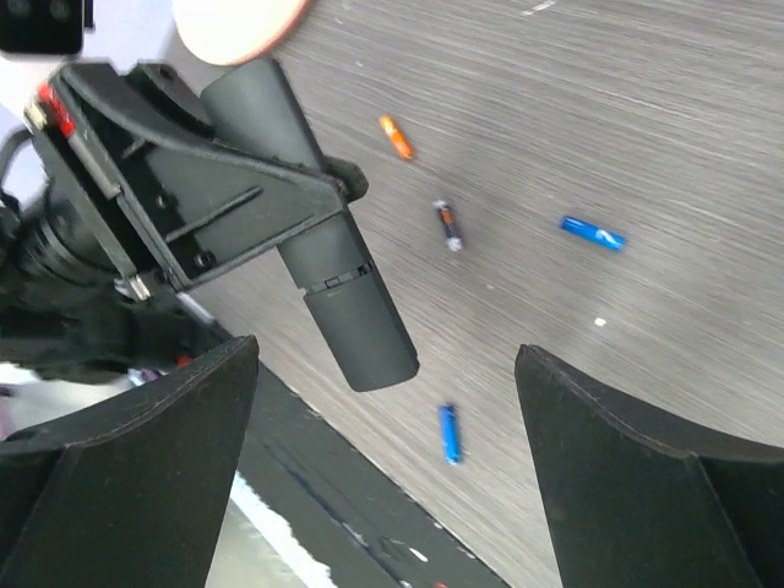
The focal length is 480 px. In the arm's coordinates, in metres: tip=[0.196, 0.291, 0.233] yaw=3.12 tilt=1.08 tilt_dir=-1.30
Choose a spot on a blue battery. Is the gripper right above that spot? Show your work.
Blue battery: pixel (572, 226)
Spot straight below the gripper: (537, 355)
Gap right in the image ≈ 0.029 m
Gap up in the image ≈ 0.087 m
Image right, in the arm's axes = (cos(yaw), sin(yaw)) = (cos(3.12), sin(3.12)) = (-1.000, 0.022)
Image up, in the arm's axes = (-sin(yaw), cos(yaw)) = (-0.022, -1.000)
Move = gap right × image right + gap up × image up = 0.029 × (-1.000, 0.022) + 0.087 × (-0.022, -1.000) = (-0.031, -0.086) m
Target = tip + move = (0.196, 0.291) + (-0.031, -0.086) = (0.165, 0.205) m
Length of the move = √((-0.031)² + (-0.086)²) = 0.091 m
Lined up (within 0.02 m)? 0.091 ≥ 0.02, so no
